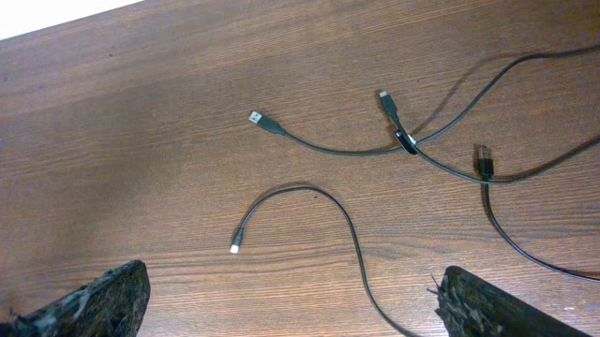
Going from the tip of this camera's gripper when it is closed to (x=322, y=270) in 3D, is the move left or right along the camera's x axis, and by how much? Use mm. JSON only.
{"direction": "right", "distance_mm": 28}

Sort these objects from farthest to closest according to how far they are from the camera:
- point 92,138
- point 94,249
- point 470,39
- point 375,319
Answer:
point 92,138 > point 94,249 > point 470,39 > point 375,319

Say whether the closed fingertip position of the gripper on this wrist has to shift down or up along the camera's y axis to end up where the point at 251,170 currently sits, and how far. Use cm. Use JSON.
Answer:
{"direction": "up", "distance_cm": 3.2}

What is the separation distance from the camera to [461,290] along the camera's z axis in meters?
0.08

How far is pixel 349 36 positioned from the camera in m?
0.39

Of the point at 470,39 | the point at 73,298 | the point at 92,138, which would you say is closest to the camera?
the point at 73,298

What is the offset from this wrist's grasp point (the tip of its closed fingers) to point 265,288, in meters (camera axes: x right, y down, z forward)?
(-0.035, 0.100, 0.245)

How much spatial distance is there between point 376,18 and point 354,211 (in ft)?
0.81

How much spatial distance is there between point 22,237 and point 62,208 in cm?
7.0

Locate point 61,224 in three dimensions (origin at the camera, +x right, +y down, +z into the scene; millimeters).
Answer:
(-320, 76, 409)

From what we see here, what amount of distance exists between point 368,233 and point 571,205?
0.20 meters

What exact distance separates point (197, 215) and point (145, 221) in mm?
71

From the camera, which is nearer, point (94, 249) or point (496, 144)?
point (496, 144)

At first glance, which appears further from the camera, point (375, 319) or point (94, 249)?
point (94, 249)

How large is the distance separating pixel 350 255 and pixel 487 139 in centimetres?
19.5

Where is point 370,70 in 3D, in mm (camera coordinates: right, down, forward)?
(90, -120, 372)

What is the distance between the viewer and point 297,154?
36.6 centimetres

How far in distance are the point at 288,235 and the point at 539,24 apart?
1.233 ft

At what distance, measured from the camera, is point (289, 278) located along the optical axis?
33.7 cm

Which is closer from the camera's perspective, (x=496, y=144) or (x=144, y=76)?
(x=496, y=144)

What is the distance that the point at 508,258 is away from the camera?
0.30 meters

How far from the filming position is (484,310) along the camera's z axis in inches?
2.91

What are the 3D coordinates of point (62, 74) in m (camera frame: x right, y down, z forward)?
(-0.366, -0.146, 0.469)

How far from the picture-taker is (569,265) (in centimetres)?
28.9

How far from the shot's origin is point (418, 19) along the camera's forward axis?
1.231ft

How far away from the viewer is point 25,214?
1.391ft

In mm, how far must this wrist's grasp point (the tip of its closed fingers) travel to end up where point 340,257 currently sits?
249
